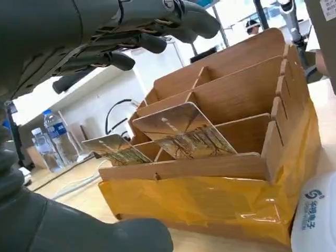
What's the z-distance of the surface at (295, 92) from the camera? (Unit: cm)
19.3 centimetres

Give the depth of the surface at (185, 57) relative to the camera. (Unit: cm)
68.1 centimetres

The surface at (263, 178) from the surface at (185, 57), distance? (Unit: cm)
58.7 centimetres

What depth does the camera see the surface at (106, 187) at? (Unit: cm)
25.9 centimetres

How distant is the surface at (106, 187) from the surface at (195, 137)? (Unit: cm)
14.9 centimetres

